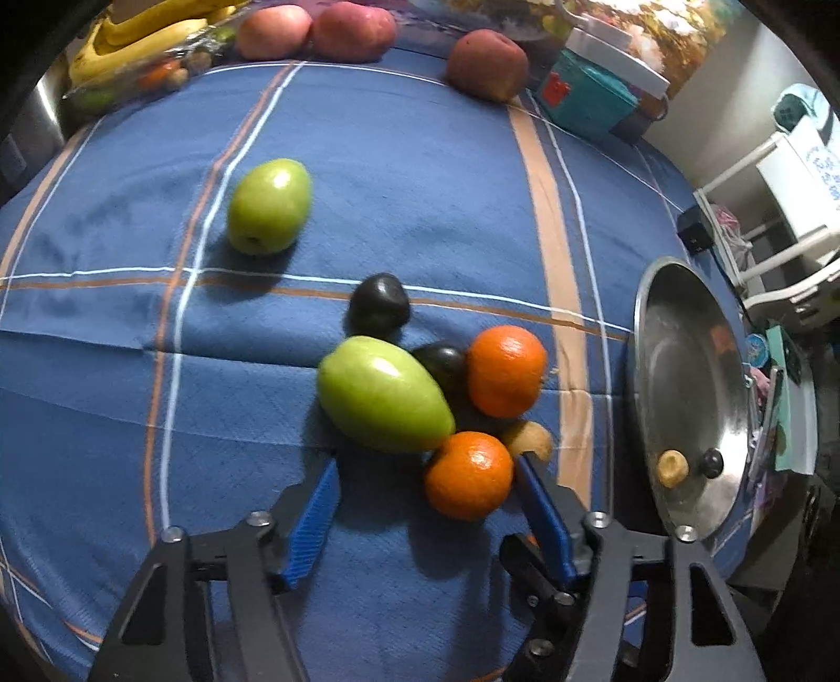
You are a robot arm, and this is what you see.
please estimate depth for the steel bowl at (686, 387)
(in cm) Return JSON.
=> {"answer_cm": 21.4}
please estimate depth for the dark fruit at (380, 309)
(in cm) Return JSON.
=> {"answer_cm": 13.0}
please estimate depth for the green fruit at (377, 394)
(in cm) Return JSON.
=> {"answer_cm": 10.4}
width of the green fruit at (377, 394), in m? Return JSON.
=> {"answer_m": 0.048}
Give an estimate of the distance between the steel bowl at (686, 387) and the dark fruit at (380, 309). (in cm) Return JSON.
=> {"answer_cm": 26.4}
